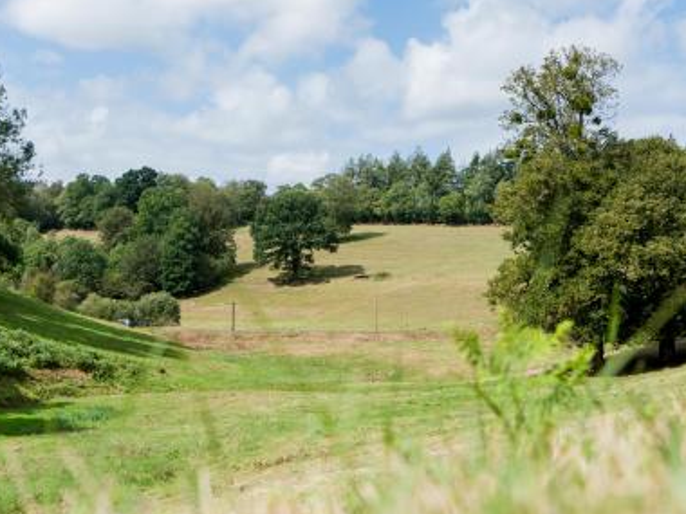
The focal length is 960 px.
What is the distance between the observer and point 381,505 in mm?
1902

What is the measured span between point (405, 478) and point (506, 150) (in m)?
46.4

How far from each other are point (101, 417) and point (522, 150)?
26453mm

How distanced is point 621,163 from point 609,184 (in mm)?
1732

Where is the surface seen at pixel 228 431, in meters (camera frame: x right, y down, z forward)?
(-2.92, 4.47, 24.50)

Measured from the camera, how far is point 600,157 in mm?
40532

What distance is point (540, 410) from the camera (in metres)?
2.52

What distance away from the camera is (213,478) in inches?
640

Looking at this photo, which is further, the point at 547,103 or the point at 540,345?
the point at 547,103

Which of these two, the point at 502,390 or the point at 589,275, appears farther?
the point at 589,275

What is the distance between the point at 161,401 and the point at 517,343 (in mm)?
31299

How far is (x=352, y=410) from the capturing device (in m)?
2.55

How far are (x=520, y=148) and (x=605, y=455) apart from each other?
46485mm

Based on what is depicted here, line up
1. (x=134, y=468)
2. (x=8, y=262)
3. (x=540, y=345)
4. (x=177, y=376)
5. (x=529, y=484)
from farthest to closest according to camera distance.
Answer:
1. (x=8, y=262)
2. (x=177, y=376)
3. (x=134, y=468)
4. (x=540, y=345)
5. (x=529, y=484)

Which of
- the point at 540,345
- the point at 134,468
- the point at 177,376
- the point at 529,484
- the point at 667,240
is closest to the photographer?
the point at 529,484

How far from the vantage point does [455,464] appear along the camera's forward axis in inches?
89.6

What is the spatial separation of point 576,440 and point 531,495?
66 cm

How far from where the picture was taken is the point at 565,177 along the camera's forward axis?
3873 centimetres

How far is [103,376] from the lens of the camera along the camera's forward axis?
140ft

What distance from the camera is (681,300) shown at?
2894 millimetres

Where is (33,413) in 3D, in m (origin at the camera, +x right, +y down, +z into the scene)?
(-10.65, 5.41, 33.36)

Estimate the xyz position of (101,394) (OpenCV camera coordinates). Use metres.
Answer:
(-10.13, 5.78, 40.65)
